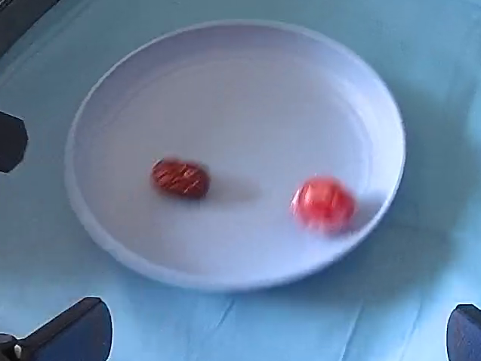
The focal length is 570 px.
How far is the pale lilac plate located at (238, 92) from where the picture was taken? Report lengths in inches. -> 14 inches
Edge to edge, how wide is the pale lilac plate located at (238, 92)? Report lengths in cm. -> 19 centimetres
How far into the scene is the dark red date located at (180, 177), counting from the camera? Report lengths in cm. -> 31 centimetres
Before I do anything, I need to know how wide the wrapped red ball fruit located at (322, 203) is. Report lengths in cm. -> 3 centimetres
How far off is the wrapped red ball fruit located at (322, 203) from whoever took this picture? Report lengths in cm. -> 29 centimetres
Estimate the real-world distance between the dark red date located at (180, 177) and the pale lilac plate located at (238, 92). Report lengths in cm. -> 8 centimetres
